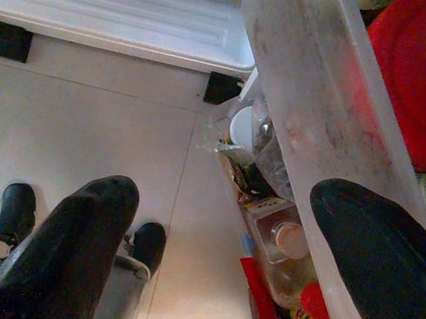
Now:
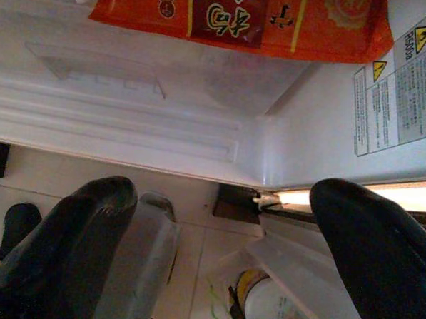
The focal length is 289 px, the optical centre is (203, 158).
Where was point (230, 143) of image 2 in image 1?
[220, 31]
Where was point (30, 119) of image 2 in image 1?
[55, 2]
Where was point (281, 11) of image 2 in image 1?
out of view
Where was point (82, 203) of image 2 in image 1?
on the gripper
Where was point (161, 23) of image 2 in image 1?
out of view
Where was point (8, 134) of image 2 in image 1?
[36, 14]
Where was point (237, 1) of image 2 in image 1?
out of view
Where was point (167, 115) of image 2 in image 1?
[170, 5]
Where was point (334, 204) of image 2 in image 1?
on the gripper
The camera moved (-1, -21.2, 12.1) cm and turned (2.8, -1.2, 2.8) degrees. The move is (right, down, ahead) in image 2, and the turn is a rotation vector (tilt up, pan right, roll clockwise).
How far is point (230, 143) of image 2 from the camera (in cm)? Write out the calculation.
Same point in image 1: (220, 31)
Lens distortion: small
Without the rotation = (220, 31) rotated by (-2.8, 1.2, -2.8) degrees = (220, 47)
Parallax in y = 47 - 143 = -96 px
Pixels from centre = 47 - 158 = -111 px
Depth = (focal length * move down - pixels from centre * move ahead) / parallax = (289 * (-21.2) - (-111) * 12.1) / (-96) = (-6126.8 - (-1343.1)) / (-96) = -4783.7 / (-96) = 49.8 cm
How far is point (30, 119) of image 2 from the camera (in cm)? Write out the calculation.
Same point in image 1: (55, 2)
Lens distortion: small
Without the rotation = (55, 2) rotated by (-2.8, 1.2, -2.8) degrees = (59, 28)
Parallax in y = 28 - 119 = -91 px
Pixels from centre = 28 - 158 = -130 px
Depth = (focal length * move down - pixels from centre * move ahead) / parallax = (289 * (-21.2) - (-130) * 12.1) / (-91) = (-6126.8 - (-1573)) / (-91) = -4553.8 / (-91) = 50.0 cm
